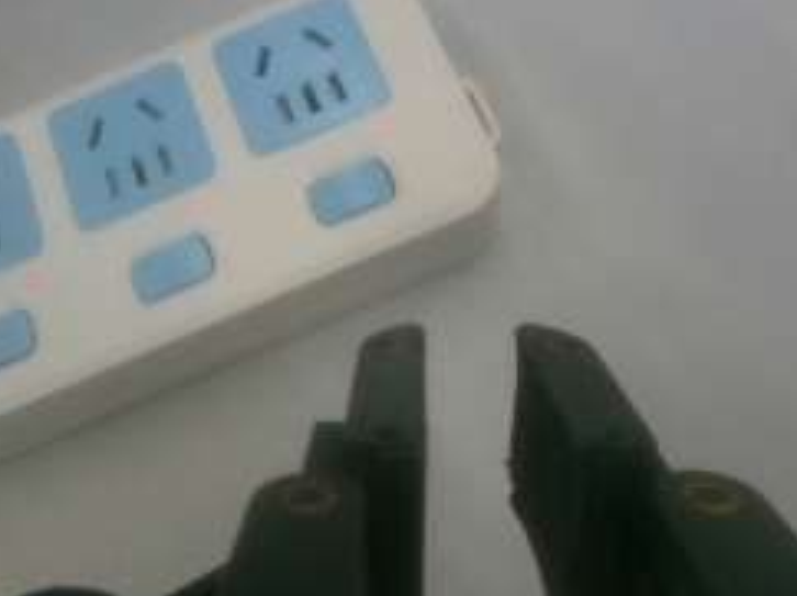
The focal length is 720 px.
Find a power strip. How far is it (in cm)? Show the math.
Pixel: (251, 182)
Opposite edges: (58, 98), (179, 380)
Size in pixels = sqrt((179 - 58)**2 + (380 - 98)**2) = 307 px
Real size ~ 7.2 cm
Depth = focal length * real size / size in pixels = 720 * 7.2 / 307 = 16.9 cm
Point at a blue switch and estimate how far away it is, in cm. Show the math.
Pixel: (347, 192)
Opposite edges: (315, 207), (391, 174)
Size in pixels = sqrt((391 - 315)**2 + (207 - 174)**2) = 83 px
Real size ~ 1.7 cm
Depth = focal length * real size / size in pixels = 720 * 1.7 / 83 = 14.7 cm
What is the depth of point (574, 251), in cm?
17.6
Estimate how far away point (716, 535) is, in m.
0.06
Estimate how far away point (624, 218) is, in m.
0.18
